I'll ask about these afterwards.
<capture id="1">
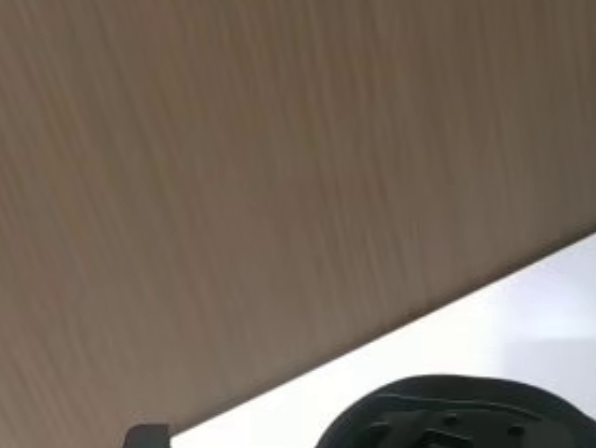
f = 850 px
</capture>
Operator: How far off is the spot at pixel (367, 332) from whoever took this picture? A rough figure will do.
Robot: The z-distance from the camera to the spot at pixel (367, 332) is 0.45 m.
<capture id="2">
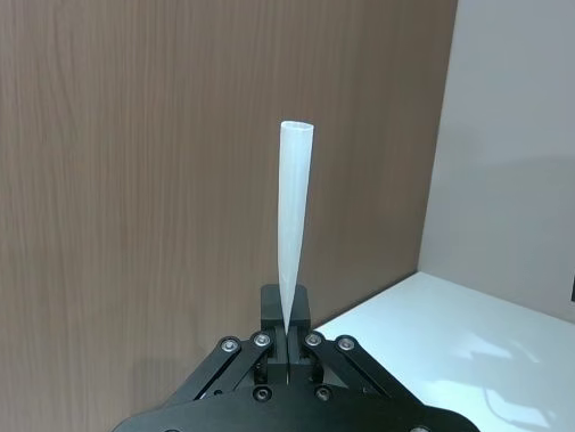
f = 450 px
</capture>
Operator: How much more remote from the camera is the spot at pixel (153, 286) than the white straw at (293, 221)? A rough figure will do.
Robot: From the camera, the spot at pixel (153, 286) is more distant than the white straw at (293, 221) by 0.27 m.
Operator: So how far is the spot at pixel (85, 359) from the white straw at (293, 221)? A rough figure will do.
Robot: distance from the spot at pixel (85, 359) to the white straw at (293, 221) is roughly 0.32 m
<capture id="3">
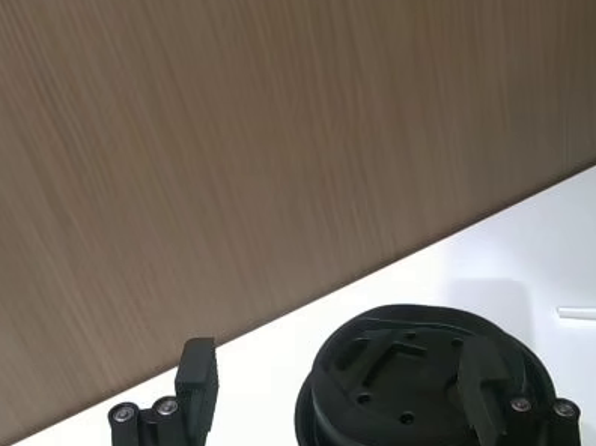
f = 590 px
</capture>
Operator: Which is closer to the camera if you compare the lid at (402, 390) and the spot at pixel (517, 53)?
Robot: Weighing the lid at (402, 390) against the spot at pixel (517, 53) for camera distance, the nearer is the lid at (402, 390).
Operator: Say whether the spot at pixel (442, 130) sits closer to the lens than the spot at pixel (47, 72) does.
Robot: No
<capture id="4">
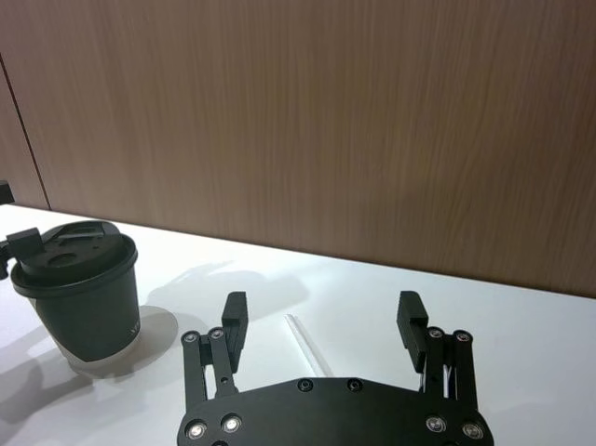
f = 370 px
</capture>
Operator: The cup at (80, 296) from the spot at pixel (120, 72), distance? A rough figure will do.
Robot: Taking depth into account, the cup at (80, 296) and the spot at pixel (120, 72) are 0.32 m apart.
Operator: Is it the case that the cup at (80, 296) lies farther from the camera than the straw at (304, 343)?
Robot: No
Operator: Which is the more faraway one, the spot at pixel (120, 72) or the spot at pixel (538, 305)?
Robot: Of the spot at pixel (120, 72) and the spot at pixel (538, 305), the more remote from the camera is the spot at pixel (120, 72).
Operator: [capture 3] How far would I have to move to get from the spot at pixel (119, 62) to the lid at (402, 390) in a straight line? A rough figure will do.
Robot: Measured in 3D, the distance from the spot at pixel (119, 62) to the lid at (402, 390) is 0.24 m.
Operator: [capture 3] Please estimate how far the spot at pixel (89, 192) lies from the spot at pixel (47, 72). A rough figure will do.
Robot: The actual distance between the spot at pixel (89, 192) and the spot at pixel (47, 72) is close to 0.07 m.
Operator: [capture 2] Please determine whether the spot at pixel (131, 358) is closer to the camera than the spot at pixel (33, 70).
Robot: No
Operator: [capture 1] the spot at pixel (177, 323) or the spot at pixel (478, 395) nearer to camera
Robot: Between the spot at pixel (177, 323) and the spot at pixel (478, 395), the one closer to the camera is the spot at pixel (478, 395).
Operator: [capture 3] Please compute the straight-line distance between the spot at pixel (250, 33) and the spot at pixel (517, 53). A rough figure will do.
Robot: The Euclidean distance from the spot at pixel (250, 33) to the spot at pixel (517, 53) measures 0.21 m.
